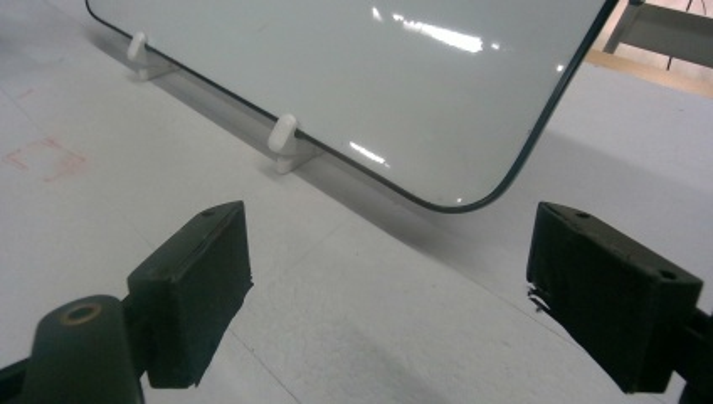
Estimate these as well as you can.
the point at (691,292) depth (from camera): 63 mm
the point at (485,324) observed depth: 165 mm
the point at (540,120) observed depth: 155 mm
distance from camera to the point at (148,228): 193 mm
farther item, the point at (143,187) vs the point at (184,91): The point at (184,91)
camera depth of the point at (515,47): 161 mm
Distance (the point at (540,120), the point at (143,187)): 213 mm
